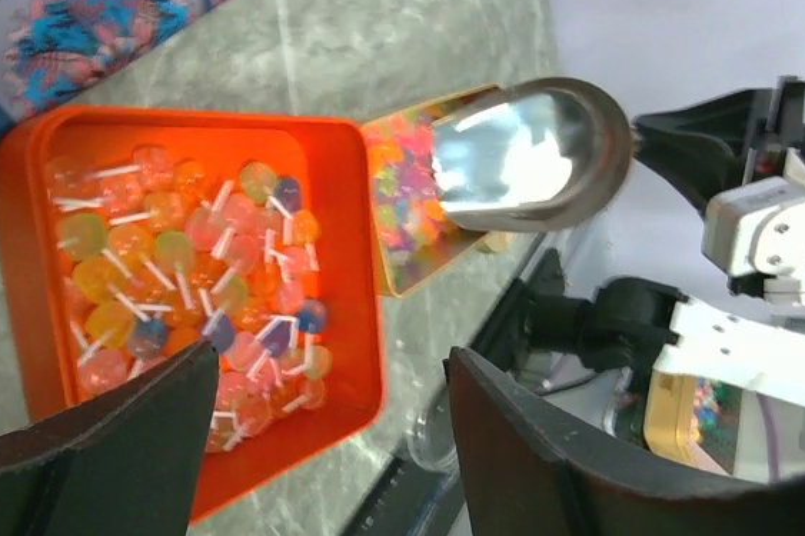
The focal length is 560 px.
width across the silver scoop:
0.145 meters.
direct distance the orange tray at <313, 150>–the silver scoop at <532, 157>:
0.174 meters.
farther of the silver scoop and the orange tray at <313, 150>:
The silver scoop.
